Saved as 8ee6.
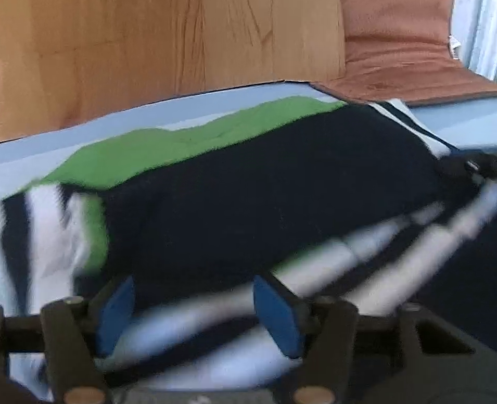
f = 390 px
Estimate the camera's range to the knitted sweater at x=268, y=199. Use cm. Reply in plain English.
The knitted sweater at x=268, y=199 sits about 24.9cm away.
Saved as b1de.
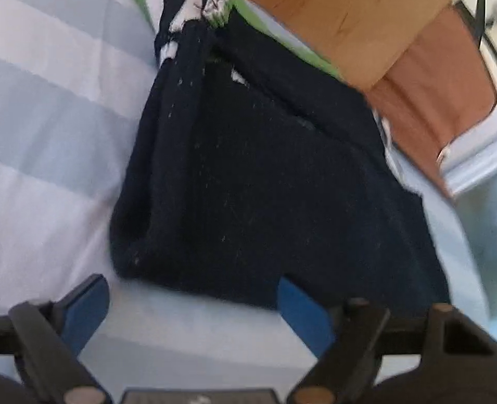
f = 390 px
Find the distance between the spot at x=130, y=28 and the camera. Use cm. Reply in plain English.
24.0cm or so.
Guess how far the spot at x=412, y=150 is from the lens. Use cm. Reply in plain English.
Looks like 64.8cm.
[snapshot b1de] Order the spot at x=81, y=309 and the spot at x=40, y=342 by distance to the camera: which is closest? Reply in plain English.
The spot at x=40, y=342 is nearer.
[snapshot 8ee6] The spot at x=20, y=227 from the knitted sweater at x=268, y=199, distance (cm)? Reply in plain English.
Close to 15.7cm.
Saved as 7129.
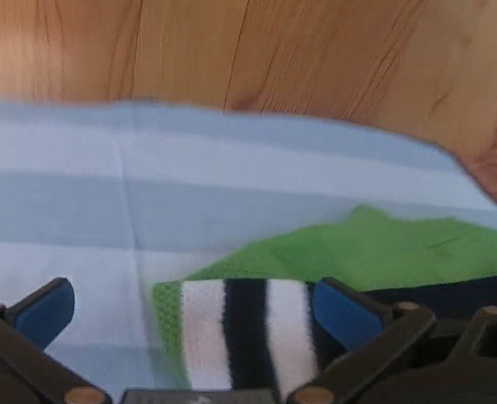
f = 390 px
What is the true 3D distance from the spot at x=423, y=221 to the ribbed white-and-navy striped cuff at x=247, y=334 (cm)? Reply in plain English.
The distance is about 20.8cm.
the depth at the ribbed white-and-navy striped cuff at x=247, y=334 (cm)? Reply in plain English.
I'd say 19.2cm.
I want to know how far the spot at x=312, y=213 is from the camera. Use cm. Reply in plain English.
It's 28.8cm away.
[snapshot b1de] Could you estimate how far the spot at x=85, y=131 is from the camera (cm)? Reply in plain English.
Close to 17.7cm.
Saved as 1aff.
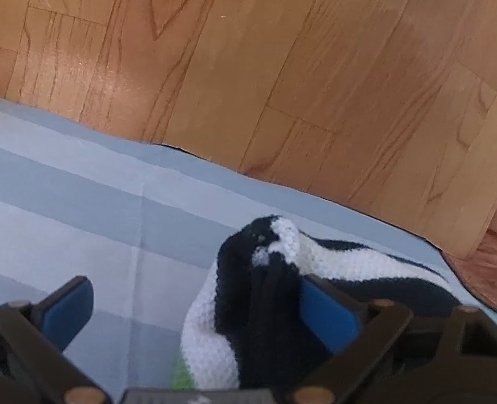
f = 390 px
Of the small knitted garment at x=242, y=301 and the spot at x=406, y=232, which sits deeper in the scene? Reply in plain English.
Farther: the spot at x=406, y=232
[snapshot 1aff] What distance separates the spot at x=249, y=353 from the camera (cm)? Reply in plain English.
Maybe 13.0cm.
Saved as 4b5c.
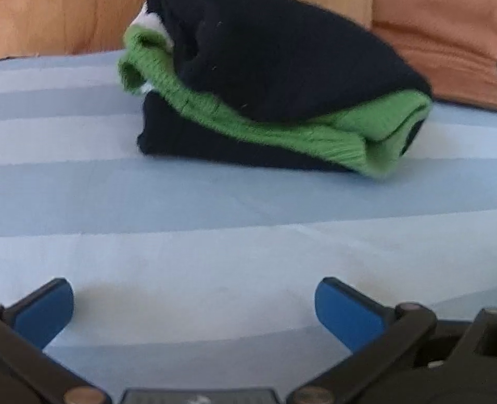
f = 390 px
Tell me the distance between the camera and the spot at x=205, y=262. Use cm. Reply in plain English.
Close to 17.7cm.
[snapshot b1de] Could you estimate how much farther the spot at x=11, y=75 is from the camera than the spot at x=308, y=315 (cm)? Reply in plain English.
Just about 4.0cm.
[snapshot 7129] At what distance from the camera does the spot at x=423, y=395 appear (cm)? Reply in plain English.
Maybe 6.1cm.
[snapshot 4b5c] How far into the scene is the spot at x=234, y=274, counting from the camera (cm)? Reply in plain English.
Estimated at 17.4cm.
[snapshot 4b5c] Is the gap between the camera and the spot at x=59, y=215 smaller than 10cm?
no
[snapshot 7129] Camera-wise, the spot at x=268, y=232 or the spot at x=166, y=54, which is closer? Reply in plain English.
That would be the spot at x=268, y=232.
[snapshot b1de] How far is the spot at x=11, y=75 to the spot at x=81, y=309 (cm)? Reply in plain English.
Around 12.3cm, point to point.
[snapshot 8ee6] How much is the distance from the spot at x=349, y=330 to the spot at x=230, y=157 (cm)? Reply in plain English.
Roughly 20.8cm in a straight line.
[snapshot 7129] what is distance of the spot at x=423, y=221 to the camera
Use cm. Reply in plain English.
32.1cm, roughly.
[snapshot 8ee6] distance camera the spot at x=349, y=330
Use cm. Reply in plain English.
I'd estimate 8.6cm.
